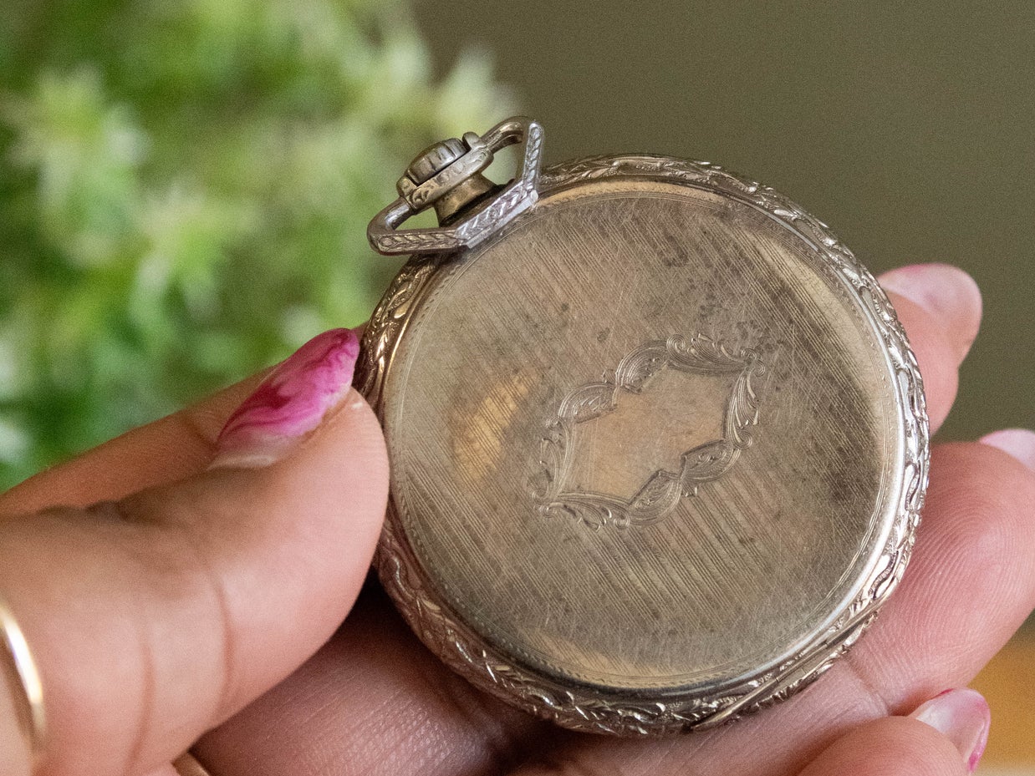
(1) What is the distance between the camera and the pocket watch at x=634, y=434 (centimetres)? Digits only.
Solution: 20.0
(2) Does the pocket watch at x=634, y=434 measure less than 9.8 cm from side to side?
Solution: Yes.
